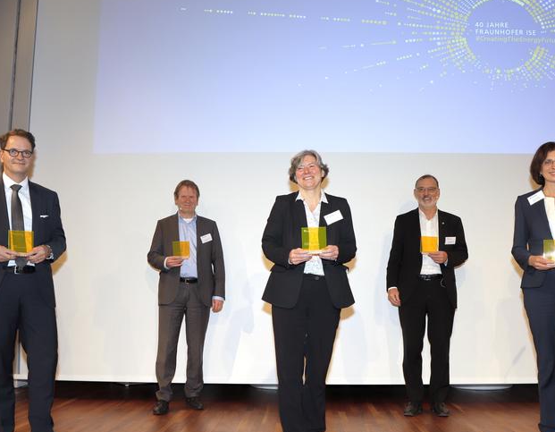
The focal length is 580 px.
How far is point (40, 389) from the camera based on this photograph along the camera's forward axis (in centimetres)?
304

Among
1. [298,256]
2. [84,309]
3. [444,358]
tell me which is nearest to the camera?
[298,256]

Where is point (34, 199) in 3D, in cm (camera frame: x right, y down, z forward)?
(-130, -9, 316)

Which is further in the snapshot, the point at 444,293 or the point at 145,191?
the point at 145,191

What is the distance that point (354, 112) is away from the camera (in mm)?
4862

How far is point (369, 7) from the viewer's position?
4897 mm

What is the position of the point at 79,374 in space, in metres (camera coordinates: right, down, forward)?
(-1.67, 1.33, 4.92)

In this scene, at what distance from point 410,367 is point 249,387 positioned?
160 cm

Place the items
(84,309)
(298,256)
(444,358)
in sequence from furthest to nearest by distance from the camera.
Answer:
1. (84,309)
2. (444,358)
3. (298,256)

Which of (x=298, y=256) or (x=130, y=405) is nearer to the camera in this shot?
(x=298, y=256)

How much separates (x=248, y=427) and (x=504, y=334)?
91.7 inches

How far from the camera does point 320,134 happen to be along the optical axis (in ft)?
16.0

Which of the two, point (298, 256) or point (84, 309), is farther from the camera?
point (84, 309)

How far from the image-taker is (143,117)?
4981 mm

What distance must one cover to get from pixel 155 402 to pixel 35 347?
1.75m

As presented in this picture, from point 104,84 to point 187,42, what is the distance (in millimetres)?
800

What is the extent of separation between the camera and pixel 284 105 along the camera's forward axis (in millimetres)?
4902

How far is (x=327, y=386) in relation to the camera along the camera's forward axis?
16.9ft

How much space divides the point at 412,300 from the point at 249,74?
229cm

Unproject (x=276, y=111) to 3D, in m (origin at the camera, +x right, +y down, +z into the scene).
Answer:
(-0.01, -0.88, 4.90)

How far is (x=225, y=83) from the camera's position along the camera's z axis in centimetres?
494

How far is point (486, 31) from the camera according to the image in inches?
188

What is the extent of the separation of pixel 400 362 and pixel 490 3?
304 centimetres
